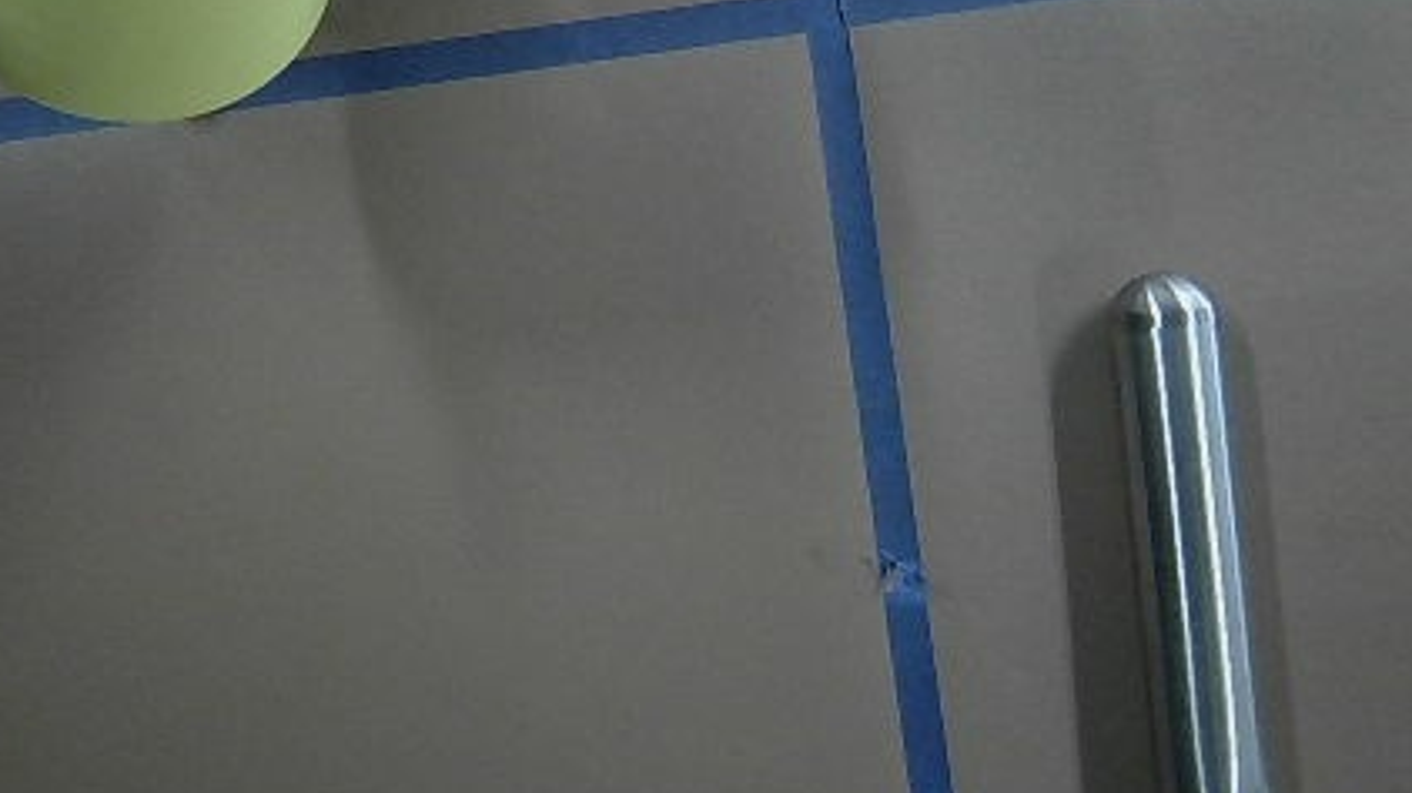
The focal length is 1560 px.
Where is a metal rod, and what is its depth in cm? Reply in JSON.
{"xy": [1166, 316], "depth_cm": 34.4}
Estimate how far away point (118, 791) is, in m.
0.36
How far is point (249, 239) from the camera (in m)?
0.36
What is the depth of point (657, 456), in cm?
36.0
